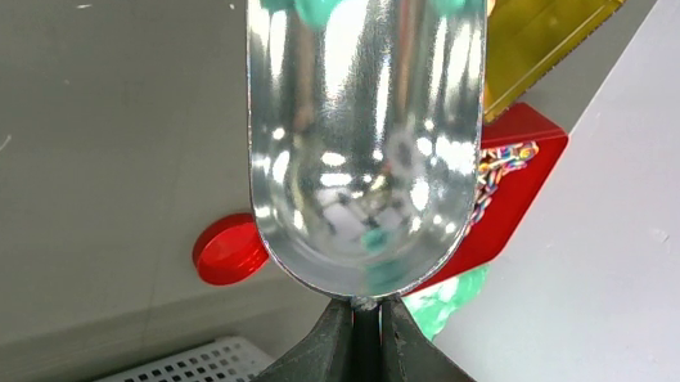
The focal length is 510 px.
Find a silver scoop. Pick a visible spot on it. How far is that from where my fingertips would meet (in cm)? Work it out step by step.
Where the fingertips would meet: at (369, 303), depth ≈ 14.9 cm
Silver scoop: at (365, 100), depth ≈ 12.3 cm
Ahead = object depth − fingertip depth = 12.3 − 14.9 = -2.6 cm
Right of the fingertips ≈ 0.0 cm
Down from the fingertips ≈ -5.3 cm
Total distance = √(ahead² + right² + down²) = √((-2.6)² + 0.0² + (-5.3)²) = 5.9 cm
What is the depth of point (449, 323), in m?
0.86
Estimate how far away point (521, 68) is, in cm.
42.1
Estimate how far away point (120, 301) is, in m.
0.36
